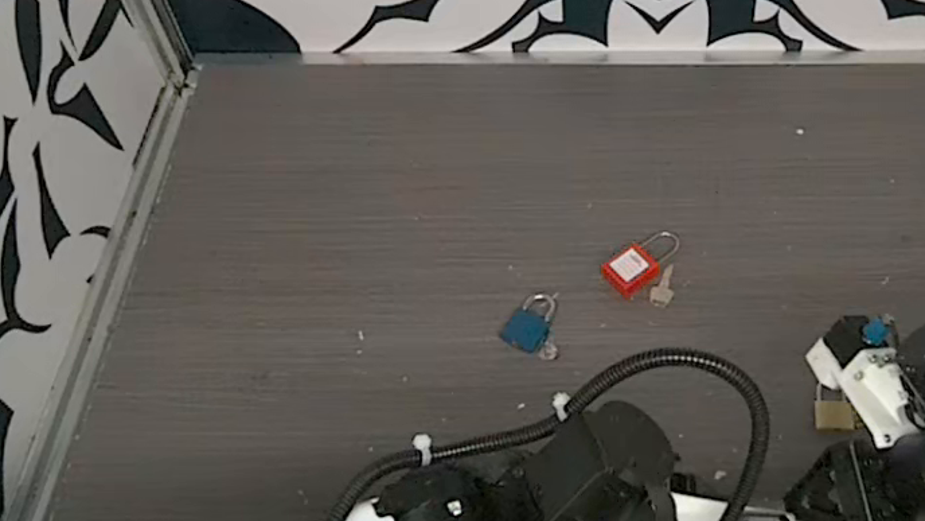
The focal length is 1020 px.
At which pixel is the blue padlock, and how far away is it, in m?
(527, 327), 0.998 m
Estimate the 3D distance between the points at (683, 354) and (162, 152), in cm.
87.6
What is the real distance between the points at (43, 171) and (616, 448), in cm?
73.5
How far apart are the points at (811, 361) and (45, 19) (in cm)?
81.4
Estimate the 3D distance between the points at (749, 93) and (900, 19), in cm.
20.6
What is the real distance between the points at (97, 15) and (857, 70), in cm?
88.8
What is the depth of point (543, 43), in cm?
126.6
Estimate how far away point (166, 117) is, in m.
1.244
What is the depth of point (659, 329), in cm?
102.5
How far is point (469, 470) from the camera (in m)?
0.598
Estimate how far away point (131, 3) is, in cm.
117.9
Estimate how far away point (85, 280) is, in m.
1.093
